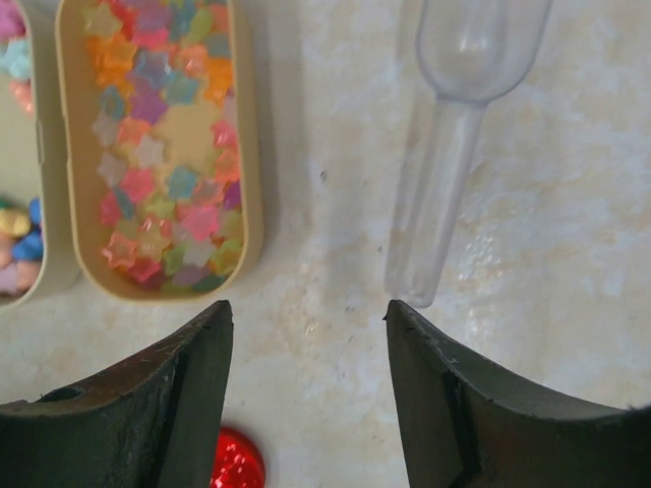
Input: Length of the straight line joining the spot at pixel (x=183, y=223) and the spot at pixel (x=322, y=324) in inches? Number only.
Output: 4.1
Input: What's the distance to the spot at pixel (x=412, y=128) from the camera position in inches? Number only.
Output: 10.3
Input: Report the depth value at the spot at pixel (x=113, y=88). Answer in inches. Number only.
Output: 10.4
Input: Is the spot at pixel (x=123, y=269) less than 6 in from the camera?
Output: No.
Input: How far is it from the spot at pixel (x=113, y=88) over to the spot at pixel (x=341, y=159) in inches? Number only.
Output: 5.7
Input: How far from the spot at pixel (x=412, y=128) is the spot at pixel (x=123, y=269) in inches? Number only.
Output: 7.5
